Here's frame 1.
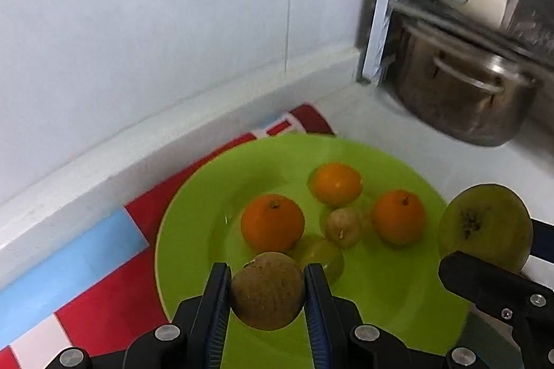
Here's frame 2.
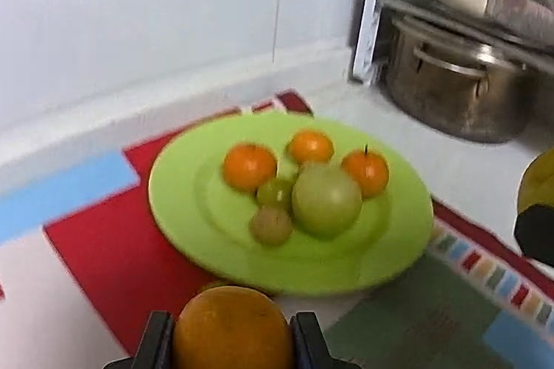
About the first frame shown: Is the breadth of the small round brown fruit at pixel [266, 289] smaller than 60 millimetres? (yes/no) Yes.
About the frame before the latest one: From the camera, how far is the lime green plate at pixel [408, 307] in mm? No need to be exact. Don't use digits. One hundred eighty-eight millimetres.
